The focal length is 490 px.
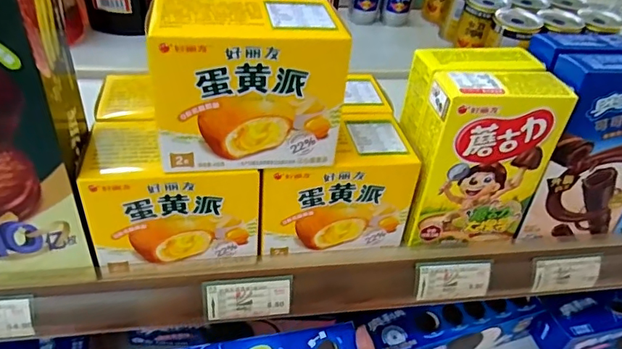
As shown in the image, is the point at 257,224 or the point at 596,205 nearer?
the point at 257,224

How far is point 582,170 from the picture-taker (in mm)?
353

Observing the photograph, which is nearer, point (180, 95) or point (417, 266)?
point (180, 95)

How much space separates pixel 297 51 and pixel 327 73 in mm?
22

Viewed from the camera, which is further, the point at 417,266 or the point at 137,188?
the point at 417,266

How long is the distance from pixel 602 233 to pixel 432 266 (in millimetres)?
151

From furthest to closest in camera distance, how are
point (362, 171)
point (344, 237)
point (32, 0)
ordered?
point (344, 237) > point (362, 171) > point (32, 0)

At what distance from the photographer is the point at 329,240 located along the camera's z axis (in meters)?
0.357

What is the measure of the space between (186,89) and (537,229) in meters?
0.288

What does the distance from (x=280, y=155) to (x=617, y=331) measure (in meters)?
0.456

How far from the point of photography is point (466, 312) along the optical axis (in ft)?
1.684

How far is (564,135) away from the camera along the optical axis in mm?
330

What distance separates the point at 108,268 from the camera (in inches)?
12.94

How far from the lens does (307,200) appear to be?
0.327 meters

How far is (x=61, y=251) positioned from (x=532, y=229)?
34.0 cm

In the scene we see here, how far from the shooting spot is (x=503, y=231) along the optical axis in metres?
0.375

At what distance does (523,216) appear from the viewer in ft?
1.217

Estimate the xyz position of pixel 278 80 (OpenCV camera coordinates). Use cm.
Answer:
(-1.8, -5.2, 26.7)

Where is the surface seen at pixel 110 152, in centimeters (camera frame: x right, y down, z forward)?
(-12.5, -1.4, 30.3)

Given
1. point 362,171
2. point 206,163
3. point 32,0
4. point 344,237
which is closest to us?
point 32,0

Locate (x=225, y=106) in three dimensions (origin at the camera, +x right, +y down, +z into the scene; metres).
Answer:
(-0.048, -0.038, 0.271)

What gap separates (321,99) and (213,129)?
0.064 metres

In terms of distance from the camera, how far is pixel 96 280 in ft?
1.075
